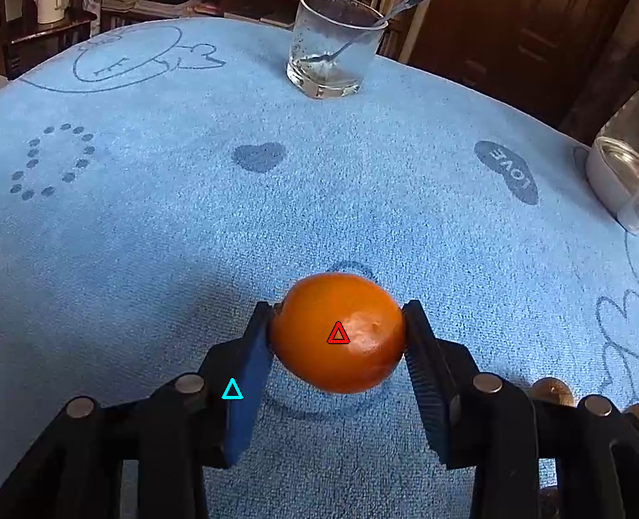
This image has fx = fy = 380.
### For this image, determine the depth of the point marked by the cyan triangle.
about 82 mm

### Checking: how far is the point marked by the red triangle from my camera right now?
about 101 mm

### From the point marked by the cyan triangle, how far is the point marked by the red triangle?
about 33 mm

